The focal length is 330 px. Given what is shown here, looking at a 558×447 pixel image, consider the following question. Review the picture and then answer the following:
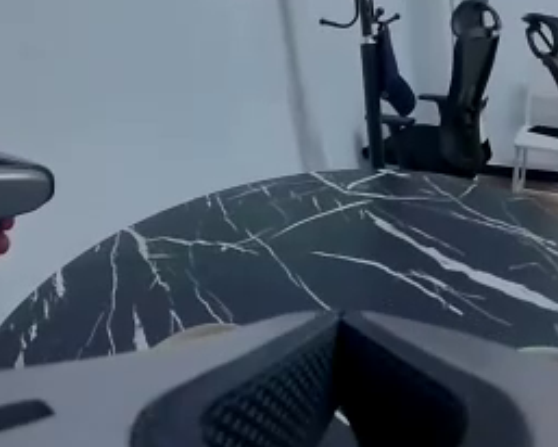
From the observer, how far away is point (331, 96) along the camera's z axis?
4.245 feet

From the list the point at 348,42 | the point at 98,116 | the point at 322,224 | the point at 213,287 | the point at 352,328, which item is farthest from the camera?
the point at 348,42

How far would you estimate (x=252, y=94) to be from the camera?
3.289 ft

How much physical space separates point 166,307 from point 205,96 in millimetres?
675

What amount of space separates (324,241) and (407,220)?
0.419 feet

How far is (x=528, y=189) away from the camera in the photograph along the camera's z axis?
5.502 feet

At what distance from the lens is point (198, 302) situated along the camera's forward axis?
390 millimetres

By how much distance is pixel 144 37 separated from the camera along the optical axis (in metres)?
0.713

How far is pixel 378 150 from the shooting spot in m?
0.978

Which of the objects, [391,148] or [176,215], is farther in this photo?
[391,148]

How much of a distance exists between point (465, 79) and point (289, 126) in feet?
2.445

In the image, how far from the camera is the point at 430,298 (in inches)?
12.62

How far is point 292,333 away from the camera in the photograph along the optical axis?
10.4cm

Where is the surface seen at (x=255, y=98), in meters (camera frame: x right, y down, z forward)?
(-0.087, -0.402, 1.014)

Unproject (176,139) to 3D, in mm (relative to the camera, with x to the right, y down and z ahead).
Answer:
(-280, -217, 861)

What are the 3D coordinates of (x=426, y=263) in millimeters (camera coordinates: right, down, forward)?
(174, 53, 368)

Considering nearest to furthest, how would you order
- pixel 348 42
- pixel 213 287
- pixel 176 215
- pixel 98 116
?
pixel 213 287, pixel 176 215, pixel 98 116, pixel 348 42

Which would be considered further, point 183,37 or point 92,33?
point 183,37

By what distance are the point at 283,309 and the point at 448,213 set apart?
281mm

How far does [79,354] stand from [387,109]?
1779mm

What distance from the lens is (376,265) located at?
38.6 cm

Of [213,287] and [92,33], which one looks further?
[92,33]

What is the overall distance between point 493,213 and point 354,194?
0.778 feet
